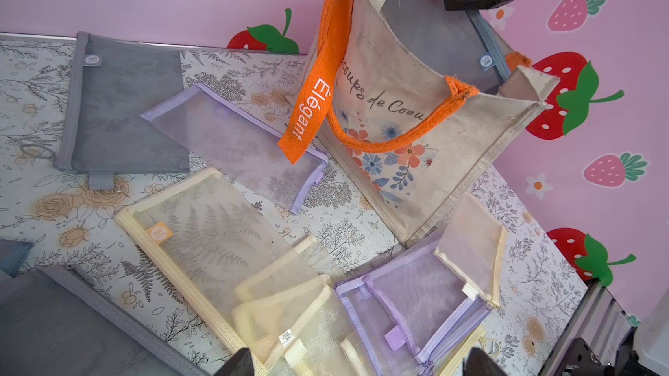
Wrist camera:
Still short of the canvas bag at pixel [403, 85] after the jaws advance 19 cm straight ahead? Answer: Yes.
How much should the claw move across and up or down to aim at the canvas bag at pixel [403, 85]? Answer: 4.2 cm right / 7.0 cm up.
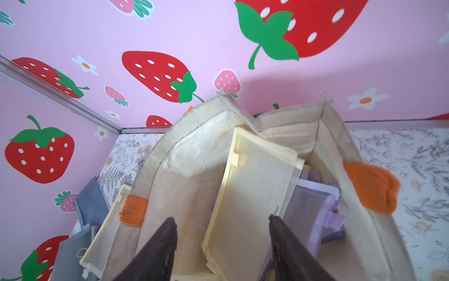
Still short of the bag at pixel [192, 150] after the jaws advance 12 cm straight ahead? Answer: Yes.
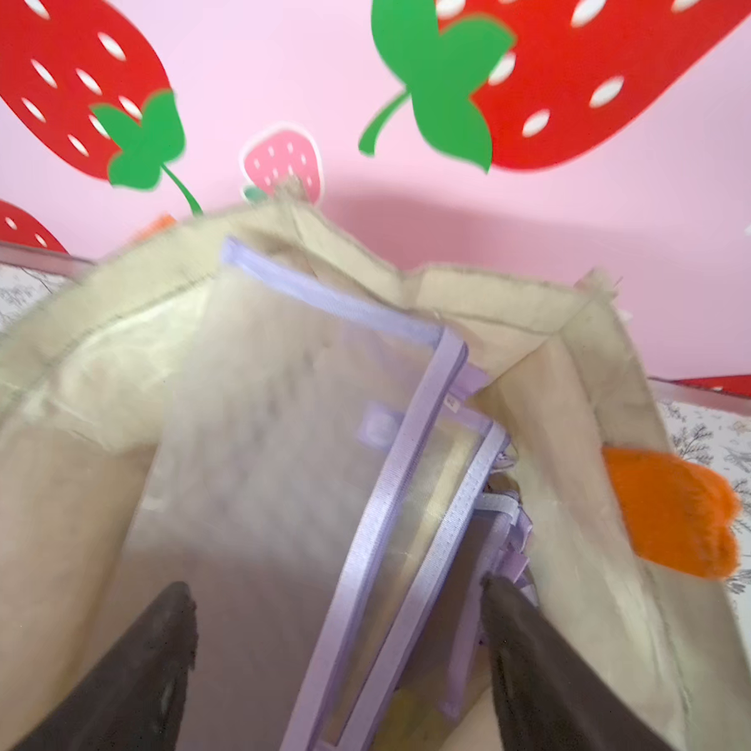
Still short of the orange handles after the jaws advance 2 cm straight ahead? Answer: Yes.
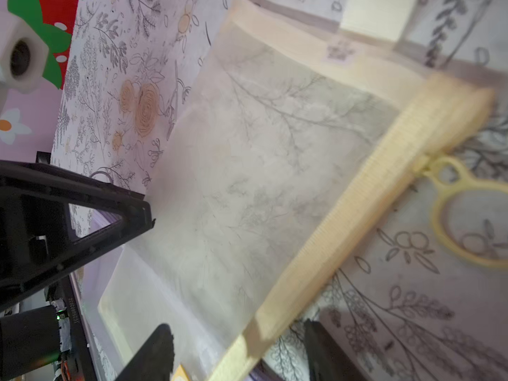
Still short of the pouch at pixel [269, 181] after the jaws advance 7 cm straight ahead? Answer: No.
